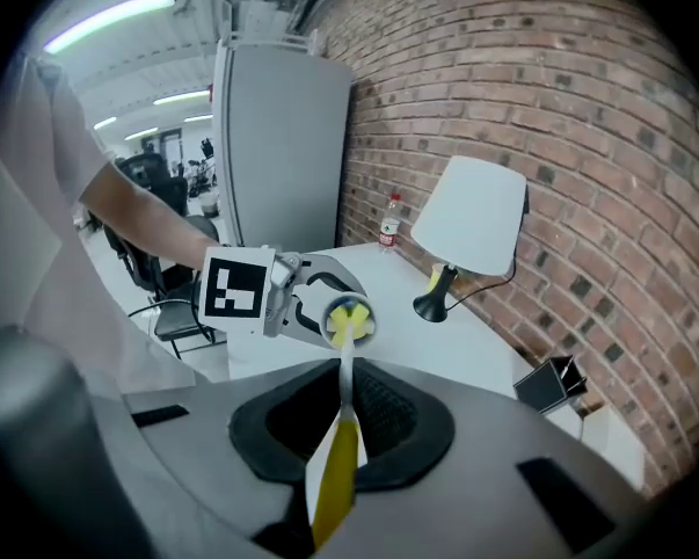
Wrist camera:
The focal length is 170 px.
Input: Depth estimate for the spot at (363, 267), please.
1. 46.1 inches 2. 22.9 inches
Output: 2.
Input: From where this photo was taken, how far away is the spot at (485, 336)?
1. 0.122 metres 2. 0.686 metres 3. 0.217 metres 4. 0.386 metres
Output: 4.
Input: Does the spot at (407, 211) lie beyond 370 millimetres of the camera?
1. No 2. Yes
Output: 2.
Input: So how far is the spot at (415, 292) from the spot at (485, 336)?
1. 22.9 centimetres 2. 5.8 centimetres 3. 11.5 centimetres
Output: 1.
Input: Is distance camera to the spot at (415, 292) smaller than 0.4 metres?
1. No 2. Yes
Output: 1.
